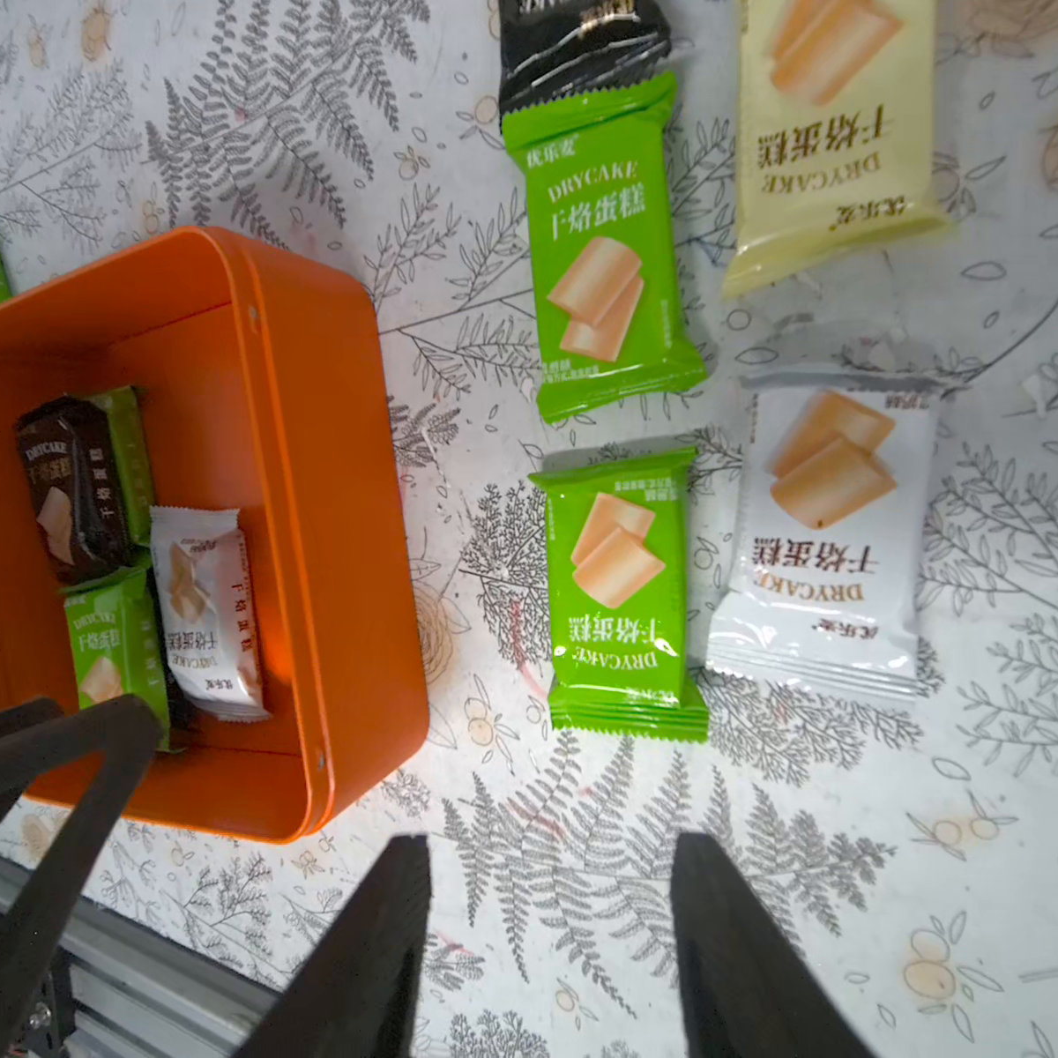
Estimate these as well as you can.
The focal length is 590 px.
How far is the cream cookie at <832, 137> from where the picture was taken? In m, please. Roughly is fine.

0.14 metres

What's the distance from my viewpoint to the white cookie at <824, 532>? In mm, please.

155 millimetres

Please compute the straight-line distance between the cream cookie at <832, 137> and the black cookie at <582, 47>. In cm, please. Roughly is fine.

7 centimetres

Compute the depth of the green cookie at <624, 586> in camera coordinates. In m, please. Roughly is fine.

0.18 metres

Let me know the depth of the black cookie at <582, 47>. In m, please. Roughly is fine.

0.17 metres

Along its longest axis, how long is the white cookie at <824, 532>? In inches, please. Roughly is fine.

3 inches

